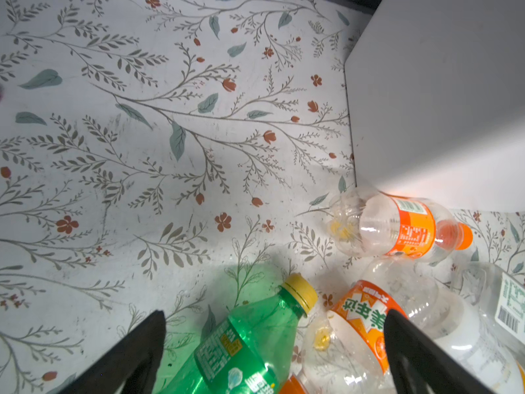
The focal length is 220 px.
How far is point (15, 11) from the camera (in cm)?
21.6
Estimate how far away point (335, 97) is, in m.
0.295
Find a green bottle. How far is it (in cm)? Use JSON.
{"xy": [239, 361], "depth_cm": 14.1}
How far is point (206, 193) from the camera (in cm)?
22.1
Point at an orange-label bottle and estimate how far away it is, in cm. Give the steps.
Position in the image: (416, 235)
Opposite edges: (410, 256), (413, 200)
Size in the image = √((413 − 410)² + (256 − 200)²) = 56 px
Physical size ≈ 5.1 cm
Distance = focal length × physical size ÷ size in the image = 220 × 5.1 ÷ 56 = 20.0 cm
